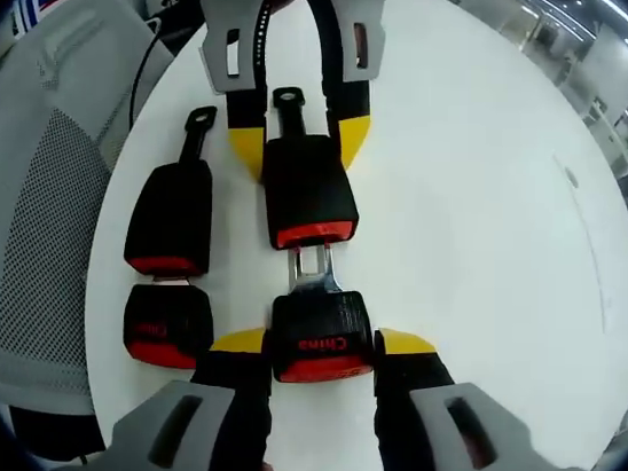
Kindly provide the distance between the spot at (131, 205) and the spot at (453, 326). Give it in cm.
Answer:
about 25.1 centimeters
closer to camera: the spot at (453, 326) or the spot at (449, 252)?
Answer:
the spot at (453, 326)
depth check: the spot at (179, 148) vs the spot at (245, 235), which is farther
Answer:
the spot at (179, 148)
